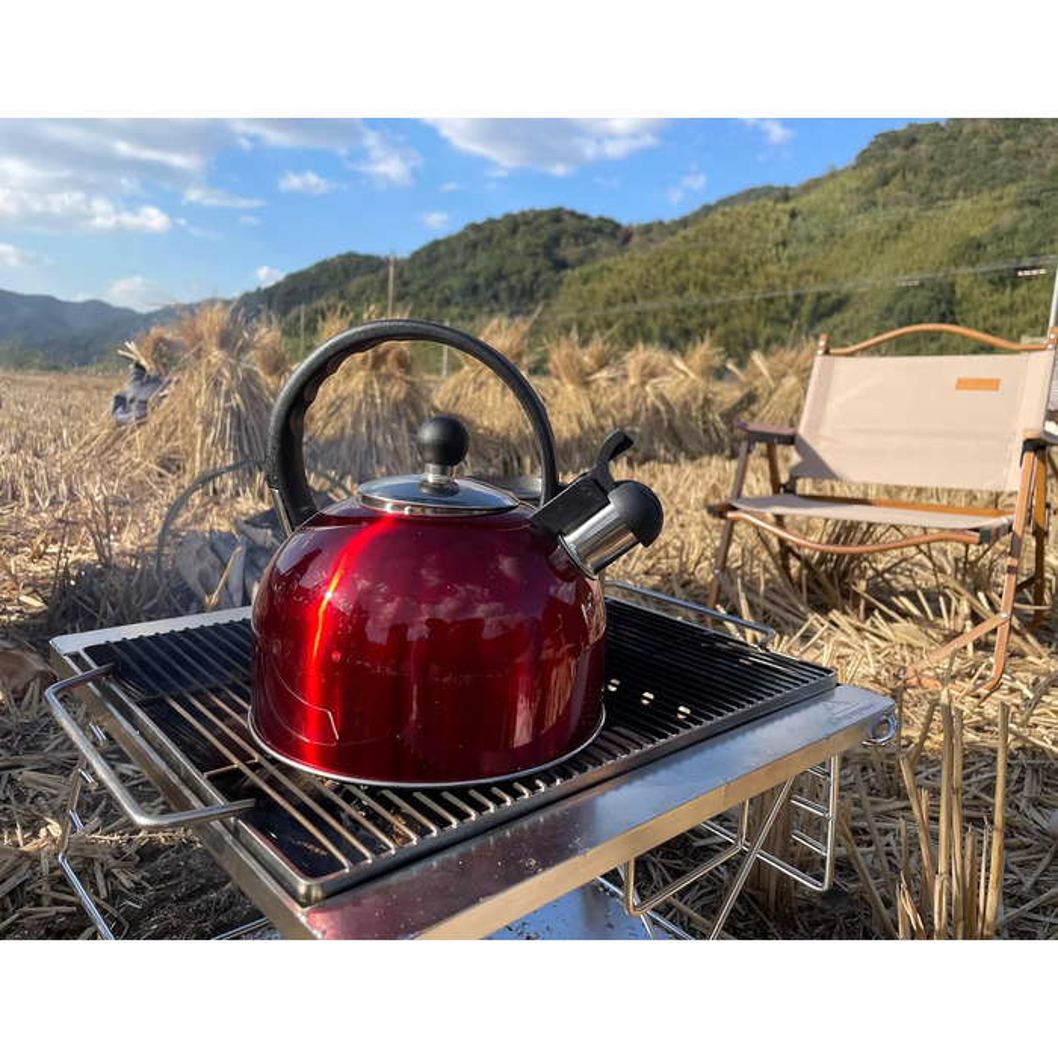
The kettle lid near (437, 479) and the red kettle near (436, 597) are 9.0 cm apart.
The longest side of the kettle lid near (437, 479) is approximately 8.9 cm.
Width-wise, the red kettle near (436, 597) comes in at 18.5 cm.
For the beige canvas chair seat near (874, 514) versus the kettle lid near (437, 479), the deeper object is the beige canvas chair seat.
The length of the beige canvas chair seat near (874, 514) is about 41.2 cm.
